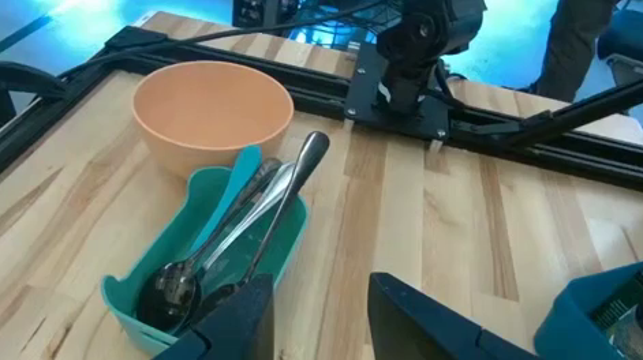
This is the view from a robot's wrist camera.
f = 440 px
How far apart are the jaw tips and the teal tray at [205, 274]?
Approx. 0.240 m

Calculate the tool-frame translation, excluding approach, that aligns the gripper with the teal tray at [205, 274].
Left by 0.073 m, down by 0.101 m

